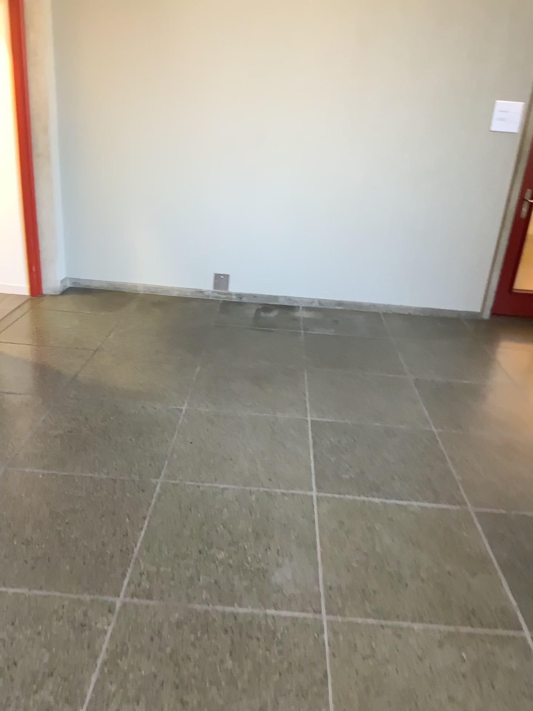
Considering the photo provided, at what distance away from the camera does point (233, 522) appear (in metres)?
2.38

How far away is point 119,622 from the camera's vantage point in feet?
6.18

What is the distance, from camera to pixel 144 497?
97.6 inches

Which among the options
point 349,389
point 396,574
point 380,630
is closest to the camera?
point 380,630

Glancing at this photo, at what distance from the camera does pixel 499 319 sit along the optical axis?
16.1ft

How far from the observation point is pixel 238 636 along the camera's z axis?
6.14ft

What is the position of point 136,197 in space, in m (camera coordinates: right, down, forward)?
(-1.05, -1.22, 4.78)

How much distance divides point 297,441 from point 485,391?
142 centimetres

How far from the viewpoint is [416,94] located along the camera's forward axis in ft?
14.5

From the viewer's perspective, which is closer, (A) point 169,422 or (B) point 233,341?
(A) point 169,422

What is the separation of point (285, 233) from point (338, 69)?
1282 millimetres

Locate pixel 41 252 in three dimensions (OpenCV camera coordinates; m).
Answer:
(-1.79, -0.76, 4.70)

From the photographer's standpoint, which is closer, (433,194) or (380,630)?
(380,630)

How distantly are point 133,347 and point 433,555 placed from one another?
2.40 meters

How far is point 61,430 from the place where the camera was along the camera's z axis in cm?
291

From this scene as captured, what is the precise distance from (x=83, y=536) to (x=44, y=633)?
1.45 feet

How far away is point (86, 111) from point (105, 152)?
1.08ft

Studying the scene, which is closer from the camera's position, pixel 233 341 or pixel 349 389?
pixel 349 389

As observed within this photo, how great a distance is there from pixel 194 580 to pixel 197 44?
3.84 metres

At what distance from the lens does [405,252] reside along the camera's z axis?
4.87 metres

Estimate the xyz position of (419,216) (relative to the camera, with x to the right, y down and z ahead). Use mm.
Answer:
(1247, -1063, 4770)

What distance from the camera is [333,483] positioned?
106 inches

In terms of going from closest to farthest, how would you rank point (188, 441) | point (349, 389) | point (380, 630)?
point (380, 630)
point (188, 441)
point (349, 389)
